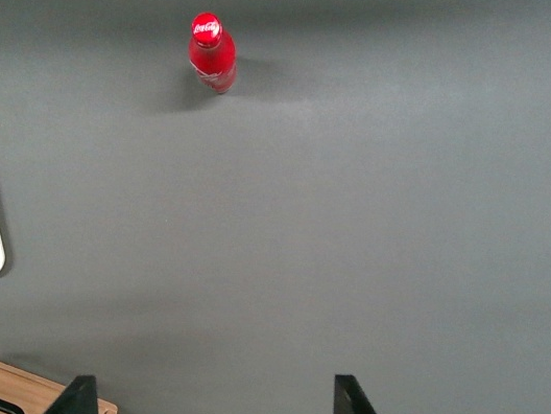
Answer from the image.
The along-axis distance from the fingertips to the coke bottle @ (212, 44) works out to 26.1 cm.
